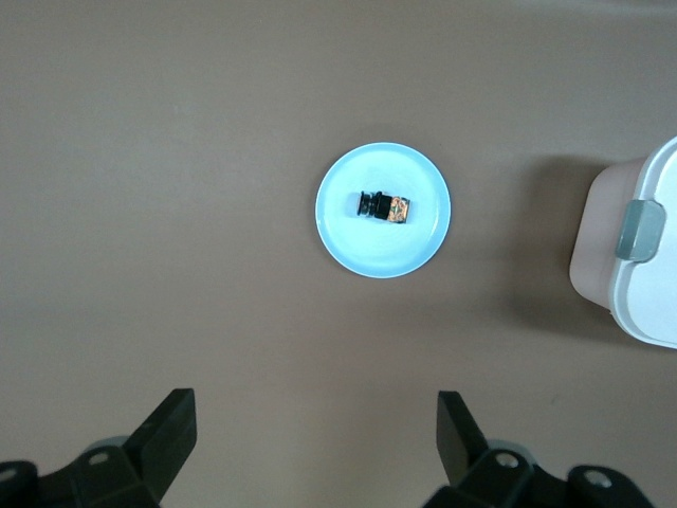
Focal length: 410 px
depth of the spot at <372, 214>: 56.2 cm.
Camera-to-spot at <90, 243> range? 58.6 cm.
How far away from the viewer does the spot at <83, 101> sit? 56.0 cm.
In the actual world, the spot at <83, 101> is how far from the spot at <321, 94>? 32.8 cm.
